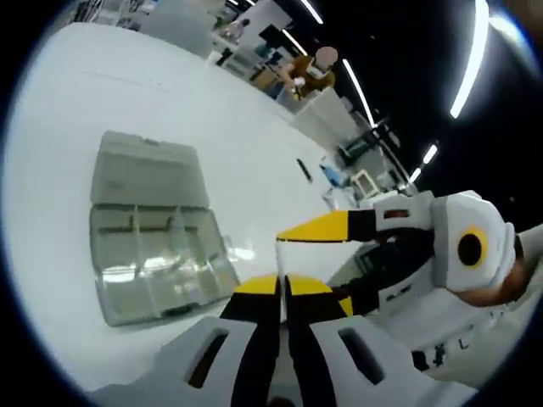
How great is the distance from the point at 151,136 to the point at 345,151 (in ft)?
6.762

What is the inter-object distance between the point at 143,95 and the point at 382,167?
214.40 inches

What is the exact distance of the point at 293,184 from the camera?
23.48 inches

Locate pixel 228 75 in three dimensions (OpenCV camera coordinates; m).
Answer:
(-0.296, -0.709, 0.842)

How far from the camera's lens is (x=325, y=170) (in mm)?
1042

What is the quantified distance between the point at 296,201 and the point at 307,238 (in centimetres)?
42.8

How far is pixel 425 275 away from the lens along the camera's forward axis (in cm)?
10.2

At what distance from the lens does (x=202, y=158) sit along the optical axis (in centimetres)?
33.8

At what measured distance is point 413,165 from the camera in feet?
13.196

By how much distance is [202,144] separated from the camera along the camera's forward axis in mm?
360

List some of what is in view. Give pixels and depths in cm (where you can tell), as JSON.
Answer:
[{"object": "clear fixture box", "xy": [153, 242]}, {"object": "white desk", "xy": [170, 110], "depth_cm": 33.1}]

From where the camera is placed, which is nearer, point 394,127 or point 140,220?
point 140,220

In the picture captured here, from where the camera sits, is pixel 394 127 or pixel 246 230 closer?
pixel 246 230

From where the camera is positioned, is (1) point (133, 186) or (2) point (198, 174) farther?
(2) point (198, 174)

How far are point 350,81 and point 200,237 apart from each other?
5.057m

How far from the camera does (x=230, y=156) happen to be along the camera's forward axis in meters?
0.418

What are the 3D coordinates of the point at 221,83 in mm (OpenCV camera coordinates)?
(-268, -524, 673)

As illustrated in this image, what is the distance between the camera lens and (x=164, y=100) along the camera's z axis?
0.331 metres
